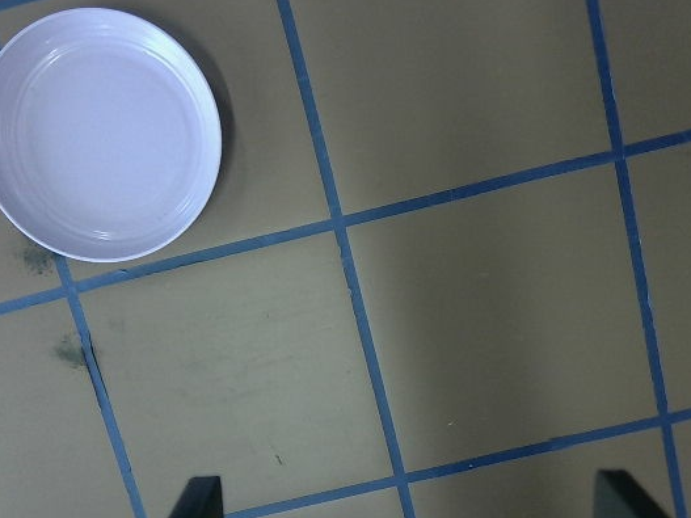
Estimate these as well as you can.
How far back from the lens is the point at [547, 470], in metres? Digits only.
0.539
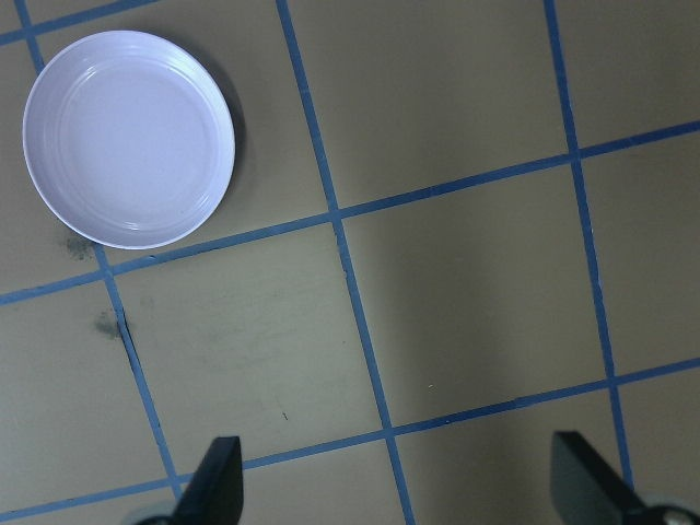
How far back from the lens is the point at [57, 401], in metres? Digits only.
0.537
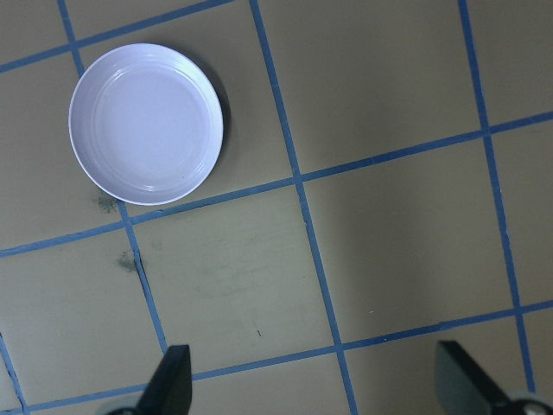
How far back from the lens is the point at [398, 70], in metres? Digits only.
0.493
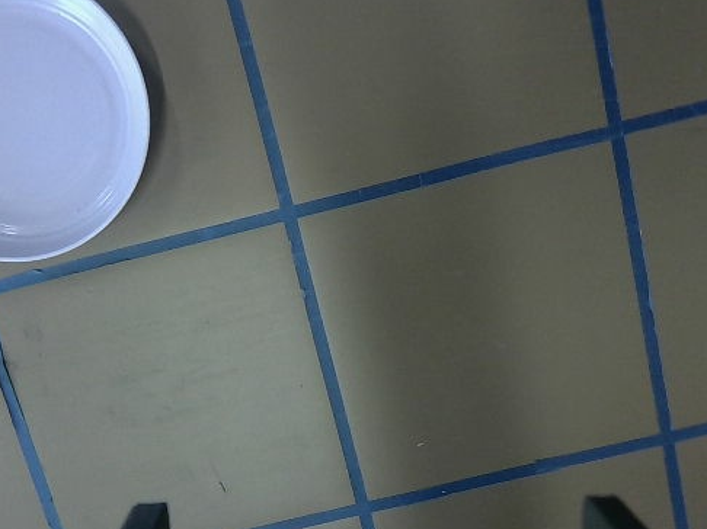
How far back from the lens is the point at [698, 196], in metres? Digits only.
0.498
